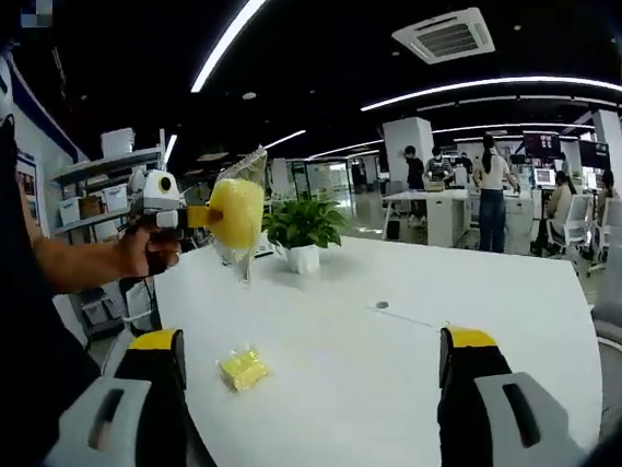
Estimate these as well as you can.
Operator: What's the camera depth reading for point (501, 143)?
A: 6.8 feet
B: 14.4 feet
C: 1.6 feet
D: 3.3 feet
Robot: B
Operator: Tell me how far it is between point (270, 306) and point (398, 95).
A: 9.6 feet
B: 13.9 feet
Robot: B
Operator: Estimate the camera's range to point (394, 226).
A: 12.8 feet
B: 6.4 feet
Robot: A
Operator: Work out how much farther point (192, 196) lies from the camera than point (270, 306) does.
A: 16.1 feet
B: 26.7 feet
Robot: A
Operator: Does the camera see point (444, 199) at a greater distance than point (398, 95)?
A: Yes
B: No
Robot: B
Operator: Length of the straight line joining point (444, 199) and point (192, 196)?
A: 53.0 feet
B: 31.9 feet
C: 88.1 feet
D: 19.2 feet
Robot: D
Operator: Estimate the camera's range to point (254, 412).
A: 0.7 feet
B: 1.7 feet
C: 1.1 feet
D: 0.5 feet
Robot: C
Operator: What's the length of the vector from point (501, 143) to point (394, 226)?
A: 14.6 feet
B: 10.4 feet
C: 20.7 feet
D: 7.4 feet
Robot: A
